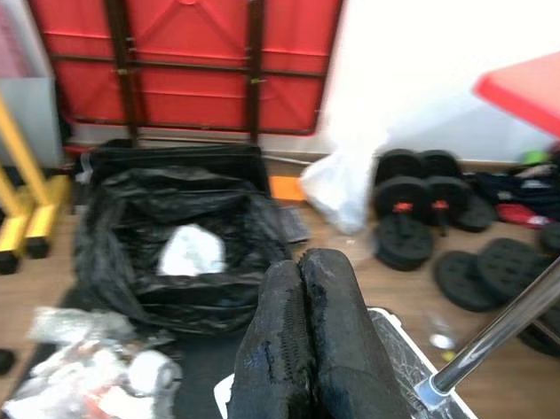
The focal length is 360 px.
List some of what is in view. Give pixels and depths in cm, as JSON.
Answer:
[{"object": "wooden floor", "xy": [385, 286], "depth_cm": 109.1}]

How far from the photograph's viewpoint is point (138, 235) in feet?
3.156

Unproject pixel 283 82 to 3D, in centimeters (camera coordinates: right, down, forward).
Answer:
(1.2, -40.1, 113.7)

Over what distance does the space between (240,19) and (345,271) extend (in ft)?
3.487

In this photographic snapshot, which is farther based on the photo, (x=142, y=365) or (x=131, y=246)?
(x=131, y=246)

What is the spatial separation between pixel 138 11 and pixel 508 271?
130.5 centimetres

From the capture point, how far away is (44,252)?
105.1cm

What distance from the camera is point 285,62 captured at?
1.093 metres

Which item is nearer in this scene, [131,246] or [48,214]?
[131,246]

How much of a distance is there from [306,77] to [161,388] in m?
0.943

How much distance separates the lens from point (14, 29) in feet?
3.390

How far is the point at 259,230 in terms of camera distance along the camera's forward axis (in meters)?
0.908

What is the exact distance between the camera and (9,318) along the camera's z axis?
91.8 centimetres

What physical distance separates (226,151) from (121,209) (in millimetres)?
308

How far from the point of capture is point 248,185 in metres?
0.990

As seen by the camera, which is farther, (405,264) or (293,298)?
(405,264)

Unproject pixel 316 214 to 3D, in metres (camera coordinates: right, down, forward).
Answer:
(0.130, 0.019, 1.270)

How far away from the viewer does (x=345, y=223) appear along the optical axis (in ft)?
3.925
